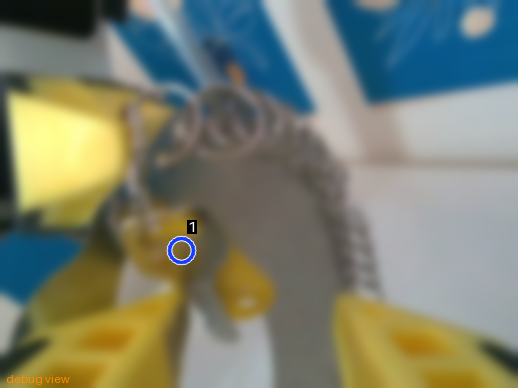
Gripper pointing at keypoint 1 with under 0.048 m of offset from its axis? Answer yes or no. yes
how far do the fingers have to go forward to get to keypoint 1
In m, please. 0.009 m
